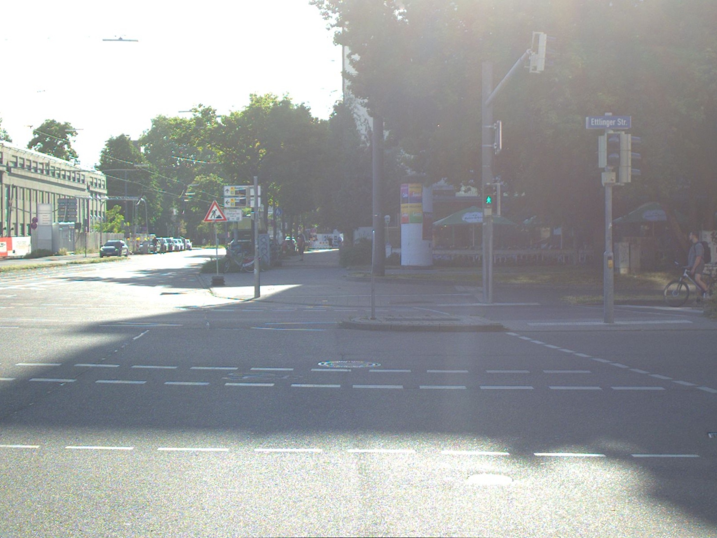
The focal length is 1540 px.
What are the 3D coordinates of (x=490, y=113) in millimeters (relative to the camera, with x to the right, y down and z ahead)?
(3913, -4576, 45359)

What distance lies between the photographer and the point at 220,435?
40.6 feet

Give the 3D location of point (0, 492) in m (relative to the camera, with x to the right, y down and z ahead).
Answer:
(-2.20, 1.36, 9.43)

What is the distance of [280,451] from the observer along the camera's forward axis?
37.5 ft

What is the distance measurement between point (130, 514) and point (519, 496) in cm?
244

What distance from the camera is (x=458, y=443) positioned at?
12.1 meters

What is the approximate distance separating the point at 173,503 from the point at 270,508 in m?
0.61

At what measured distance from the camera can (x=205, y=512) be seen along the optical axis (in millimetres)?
8892

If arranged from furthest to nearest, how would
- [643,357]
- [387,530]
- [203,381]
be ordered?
1. [643,357]
2. [203,381]
3. [387,530]

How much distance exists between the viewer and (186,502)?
9198mm

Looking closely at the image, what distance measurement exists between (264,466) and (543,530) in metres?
2.67

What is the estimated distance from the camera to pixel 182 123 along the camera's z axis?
79065 mm

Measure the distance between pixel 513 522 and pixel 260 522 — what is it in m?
1.45

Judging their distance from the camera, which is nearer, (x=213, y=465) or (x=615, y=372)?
(x=213, y=465)

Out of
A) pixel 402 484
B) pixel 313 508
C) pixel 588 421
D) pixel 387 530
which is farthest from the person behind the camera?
pixel 588 421

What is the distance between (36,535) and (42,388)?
7.65 m

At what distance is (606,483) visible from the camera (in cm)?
1028

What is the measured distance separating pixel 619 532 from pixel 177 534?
243cm

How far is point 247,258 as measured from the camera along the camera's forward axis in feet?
219

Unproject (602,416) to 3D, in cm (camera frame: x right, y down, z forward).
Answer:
(224, 135, 1410)

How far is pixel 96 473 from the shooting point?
1027 centimetres

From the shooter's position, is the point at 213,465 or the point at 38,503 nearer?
the point at 38,503

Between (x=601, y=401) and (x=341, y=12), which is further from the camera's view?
(x=341, y=12)
